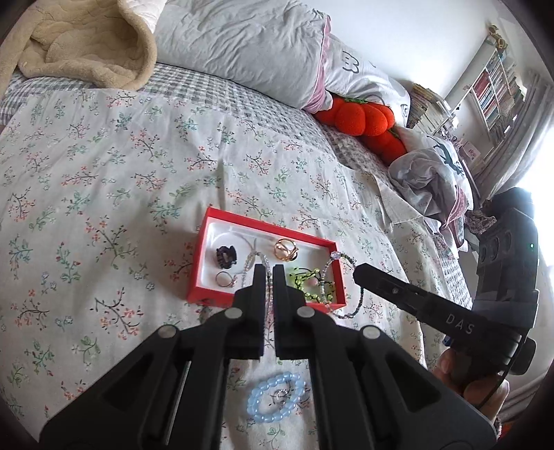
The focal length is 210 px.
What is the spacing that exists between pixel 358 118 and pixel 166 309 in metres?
0.810

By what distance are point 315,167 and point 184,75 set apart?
444 mm

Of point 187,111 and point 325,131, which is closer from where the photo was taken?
point 187,111

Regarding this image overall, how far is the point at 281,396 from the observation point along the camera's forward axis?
0.580 feet

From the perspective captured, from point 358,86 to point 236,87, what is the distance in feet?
1.632

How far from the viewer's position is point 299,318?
0.075m

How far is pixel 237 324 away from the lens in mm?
73

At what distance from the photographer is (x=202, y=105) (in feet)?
1.240

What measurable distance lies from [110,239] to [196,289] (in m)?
0.131

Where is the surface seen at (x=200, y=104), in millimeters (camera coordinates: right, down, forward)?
(-136, -231, 375)

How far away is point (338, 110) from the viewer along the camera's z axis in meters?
0.708

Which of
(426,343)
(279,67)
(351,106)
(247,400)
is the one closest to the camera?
(247,400)

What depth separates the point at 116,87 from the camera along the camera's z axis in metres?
0.269

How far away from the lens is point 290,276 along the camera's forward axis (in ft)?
0.799

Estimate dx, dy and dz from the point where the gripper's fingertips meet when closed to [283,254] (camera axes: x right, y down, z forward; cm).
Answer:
(2.0, 0.8, 12.2)

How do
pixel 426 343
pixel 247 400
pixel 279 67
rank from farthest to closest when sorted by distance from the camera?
pixel 279 67
pixel 426 343
pixel 247 400

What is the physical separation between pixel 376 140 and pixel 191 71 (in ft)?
2.398

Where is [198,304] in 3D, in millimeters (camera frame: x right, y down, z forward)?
(-75, 94, 212)

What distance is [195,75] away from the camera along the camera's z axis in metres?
0.494

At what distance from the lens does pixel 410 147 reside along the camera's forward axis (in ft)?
2.326

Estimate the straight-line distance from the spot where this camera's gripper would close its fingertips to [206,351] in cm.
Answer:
7.6

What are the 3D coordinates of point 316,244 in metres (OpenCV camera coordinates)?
(0.066, 0.035, 0.281)

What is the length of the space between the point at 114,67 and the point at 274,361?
597 mm

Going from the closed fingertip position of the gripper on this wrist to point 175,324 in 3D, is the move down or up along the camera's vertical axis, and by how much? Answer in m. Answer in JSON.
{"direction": "down", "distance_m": 0.076}

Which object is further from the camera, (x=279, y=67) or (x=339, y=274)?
(x=279, y=67)

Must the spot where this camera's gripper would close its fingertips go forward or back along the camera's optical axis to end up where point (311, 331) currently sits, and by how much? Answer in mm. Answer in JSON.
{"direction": "back", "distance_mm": 61}

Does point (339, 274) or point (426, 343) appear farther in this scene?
point (426, 343)
